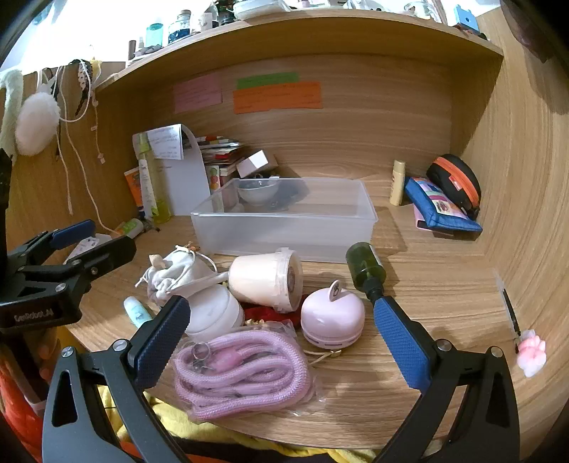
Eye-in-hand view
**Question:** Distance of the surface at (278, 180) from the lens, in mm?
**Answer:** Depth: 411 mm.

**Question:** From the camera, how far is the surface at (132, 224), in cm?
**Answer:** Close to 41 cm.

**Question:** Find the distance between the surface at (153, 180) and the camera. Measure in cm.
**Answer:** Its depth is about 42 cm.

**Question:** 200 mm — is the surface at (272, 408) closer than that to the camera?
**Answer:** yep

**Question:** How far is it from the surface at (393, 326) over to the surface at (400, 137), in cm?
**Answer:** My estimate is 47 cm.

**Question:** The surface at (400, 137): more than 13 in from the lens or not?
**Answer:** yep

